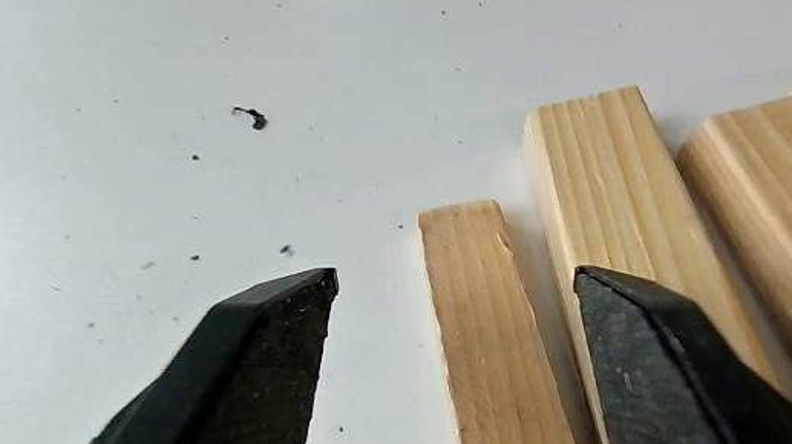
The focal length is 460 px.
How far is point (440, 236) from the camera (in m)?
0.132
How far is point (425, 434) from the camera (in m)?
0.105
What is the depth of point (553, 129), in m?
0.143
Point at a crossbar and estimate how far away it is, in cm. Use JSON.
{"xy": [504, 371], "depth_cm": 11.1}
